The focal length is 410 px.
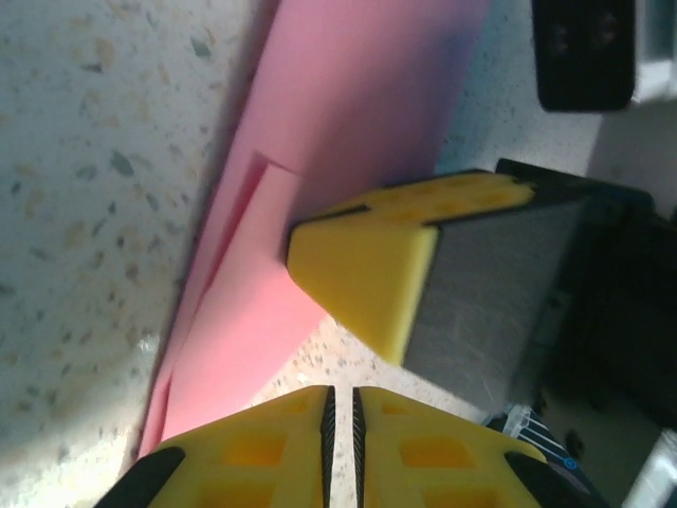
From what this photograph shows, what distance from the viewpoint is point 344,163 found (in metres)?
0.121

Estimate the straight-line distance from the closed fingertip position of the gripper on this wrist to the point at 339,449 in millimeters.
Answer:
106

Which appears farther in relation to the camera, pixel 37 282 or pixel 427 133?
pixel 427 133

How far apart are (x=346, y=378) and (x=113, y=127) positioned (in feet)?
0.419

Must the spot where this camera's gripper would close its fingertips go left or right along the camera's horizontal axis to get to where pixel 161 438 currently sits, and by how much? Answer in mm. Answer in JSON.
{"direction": "left", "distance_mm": 46}

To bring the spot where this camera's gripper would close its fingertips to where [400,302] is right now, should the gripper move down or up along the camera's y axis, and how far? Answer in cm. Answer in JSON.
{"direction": "up", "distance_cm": 2.3}

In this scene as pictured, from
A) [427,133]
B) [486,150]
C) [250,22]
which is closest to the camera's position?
[250,22]

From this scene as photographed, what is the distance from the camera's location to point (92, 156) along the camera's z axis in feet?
0.229

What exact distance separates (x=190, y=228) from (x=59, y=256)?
2.5 cm

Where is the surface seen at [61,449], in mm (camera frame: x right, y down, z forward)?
(-57, 40, 84)

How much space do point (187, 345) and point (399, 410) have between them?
0.054m

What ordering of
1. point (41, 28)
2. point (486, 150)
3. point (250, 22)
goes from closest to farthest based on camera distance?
point (41, 28)
point (250, 22)
point (486, 150)

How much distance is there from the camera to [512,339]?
3.93 inches

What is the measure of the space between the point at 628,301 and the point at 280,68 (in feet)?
0.330

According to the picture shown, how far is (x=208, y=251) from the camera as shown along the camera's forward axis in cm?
9.5

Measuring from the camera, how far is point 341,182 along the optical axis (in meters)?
0.123

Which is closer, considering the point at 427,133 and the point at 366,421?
the point at 366,421

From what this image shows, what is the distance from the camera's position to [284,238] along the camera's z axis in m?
0.112

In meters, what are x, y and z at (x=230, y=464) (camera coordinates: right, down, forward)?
(-0.016, 0.032, 0.062)

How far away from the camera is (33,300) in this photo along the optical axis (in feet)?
0.231

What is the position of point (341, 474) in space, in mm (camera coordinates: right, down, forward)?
(1, 106, 197)

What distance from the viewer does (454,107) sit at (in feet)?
0.522

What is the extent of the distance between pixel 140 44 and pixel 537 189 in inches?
3.65

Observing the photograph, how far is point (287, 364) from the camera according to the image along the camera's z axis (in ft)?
0.438

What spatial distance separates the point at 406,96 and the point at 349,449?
156 millimetres

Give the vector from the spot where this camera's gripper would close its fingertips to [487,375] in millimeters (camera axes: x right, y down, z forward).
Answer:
(36, -4, 10)
